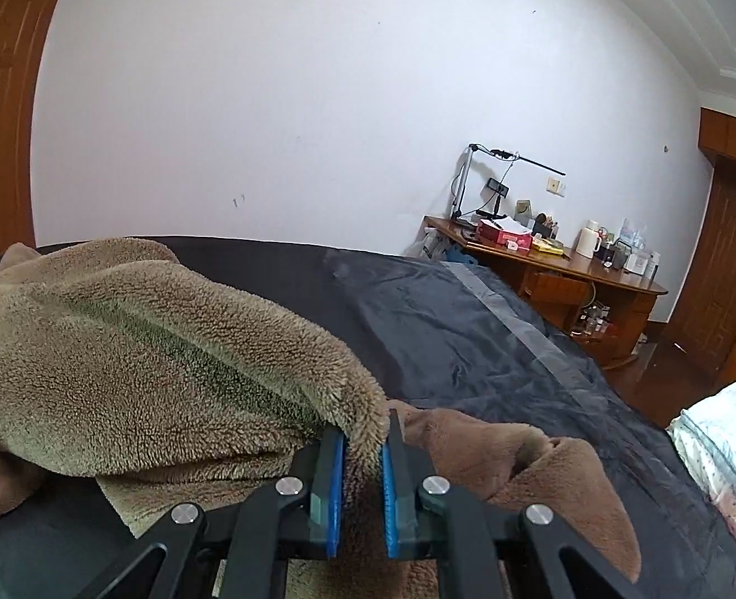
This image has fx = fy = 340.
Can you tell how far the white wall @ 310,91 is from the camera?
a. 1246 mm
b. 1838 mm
a
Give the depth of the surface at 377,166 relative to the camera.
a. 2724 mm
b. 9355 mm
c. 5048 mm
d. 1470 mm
d
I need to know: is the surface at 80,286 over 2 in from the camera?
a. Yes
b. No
a
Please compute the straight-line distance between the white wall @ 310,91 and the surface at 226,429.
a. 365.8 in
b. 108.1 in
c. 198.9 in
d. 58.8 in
d
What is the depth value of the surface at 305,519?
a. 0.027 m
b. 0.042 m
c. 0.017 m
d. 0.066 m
d
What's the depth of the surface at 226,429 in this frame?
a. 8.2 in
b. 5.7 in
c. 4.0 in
c
